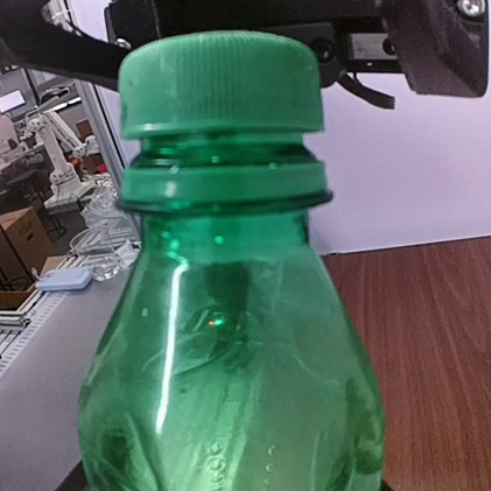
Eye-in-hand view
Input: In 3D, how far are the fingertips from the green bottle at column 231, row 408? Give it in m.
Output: 0.051 m.
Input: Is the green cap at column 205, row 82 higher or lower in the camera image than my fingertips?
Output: Higher.
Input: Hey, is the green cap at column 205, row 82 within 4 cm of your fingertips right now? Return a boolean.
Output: False
